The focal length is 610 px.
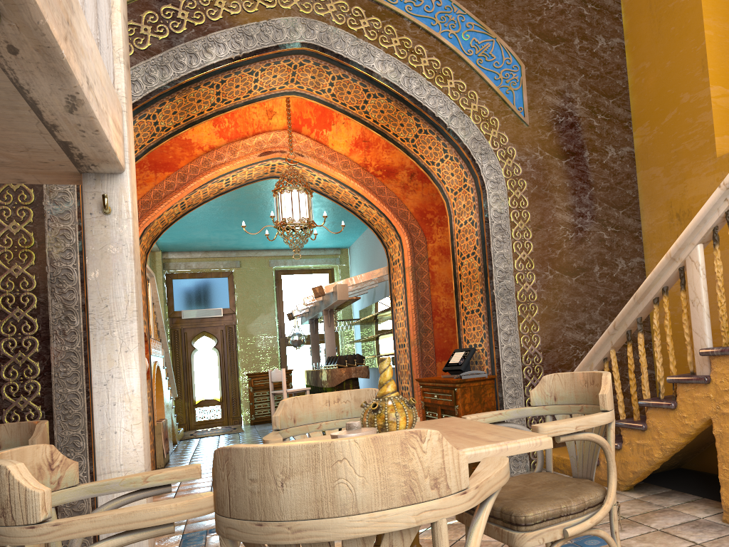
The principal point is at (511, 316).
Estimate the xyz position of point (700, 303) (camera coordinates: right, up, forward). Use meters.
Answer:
(1.34, 0.09, 4.27)

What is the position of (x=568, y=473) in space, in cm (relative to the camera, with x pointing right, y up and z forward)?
(60, -155, 599)

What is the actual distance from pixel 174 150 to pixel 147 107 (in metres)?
3.12

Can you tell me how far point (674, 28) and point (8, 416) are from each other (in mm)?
7113

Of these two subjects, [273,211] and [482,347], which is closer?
[482,347]

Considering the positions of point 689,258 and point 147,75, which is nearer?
point 689,258

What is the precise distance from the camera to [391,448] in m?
1.34

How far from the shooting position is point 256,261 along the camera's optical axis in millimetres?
15730

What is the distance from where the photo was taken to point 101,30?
3.08m

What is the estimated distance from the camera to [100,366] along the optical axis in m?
3.16

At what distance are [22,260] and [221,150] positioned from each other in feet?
13.1

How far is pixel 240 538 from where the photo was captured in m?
1.37

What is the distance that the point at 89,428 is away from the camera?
16.0ft

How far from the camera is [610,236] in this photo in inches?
281

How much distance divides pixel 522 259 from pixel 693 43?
2869mm

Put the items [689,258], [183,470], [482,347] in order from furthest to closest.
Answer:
[482,347] > [689,258] > [183,470]

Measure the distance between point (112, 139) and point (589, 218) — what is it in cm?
502

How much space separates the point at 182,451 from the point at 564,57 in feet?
30.9

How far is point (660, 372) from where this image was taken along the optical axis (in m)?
4.75

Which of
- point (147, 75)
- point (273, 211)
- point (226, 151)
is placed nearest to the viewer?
point (147, 75)

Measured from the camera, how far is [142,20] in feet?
17.2

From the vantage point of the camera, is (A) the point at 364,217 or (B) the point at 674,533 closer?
(B) the point at 674,533

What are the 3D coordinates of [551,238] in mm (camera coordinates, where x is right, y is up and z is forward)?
(441, 883, 6804)
